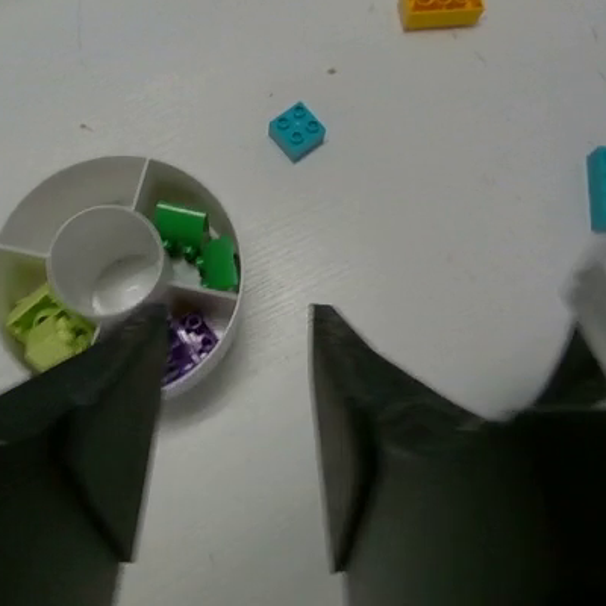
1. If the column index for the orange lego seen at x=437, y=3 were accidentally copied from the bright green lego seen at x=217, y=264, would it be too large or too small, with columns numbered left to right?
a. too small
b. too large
a
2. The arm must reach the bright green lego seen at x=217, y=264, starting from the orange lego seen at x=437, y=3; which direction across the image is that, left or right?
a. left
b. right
a
